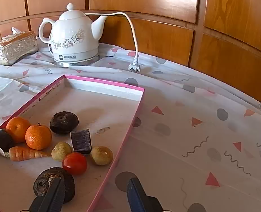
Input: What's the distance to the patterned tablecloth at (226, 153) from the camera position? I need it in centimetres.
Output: About 27.3 cm.
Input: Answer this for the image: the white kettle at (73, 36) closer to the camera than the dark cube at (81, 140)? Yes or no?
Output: No.
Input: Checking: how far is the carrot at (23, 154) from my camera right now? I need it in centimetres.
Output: About 19.5 cm.
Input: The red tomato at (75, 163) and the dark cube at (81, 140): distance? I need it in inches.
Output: About 1.3 in.
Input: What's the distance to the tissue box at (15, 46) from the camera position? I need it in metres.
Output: About 0.529 m.
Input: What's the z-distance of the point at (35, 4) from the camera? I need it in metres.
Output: About 0.625 m.
